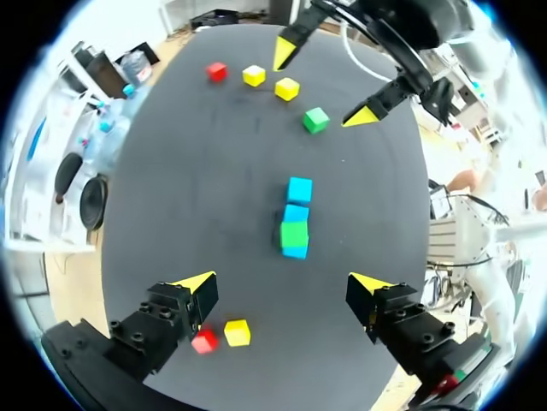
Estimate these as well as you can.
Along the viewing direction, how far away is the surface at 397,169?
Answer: About 30.3 cm.
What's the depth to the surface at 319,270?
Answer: About 25.9 cm.
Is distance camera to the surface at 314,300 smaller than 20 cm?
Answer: No.
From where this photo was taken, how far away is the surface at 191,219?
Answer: About 25.3 cm.
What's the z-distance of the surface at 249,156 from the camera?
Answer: About 27.6 cm.
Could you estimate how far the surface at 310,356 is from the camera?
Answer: About 23.2 cm.
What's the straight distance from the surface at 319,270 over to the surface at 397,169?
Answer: About 25.2 cm.
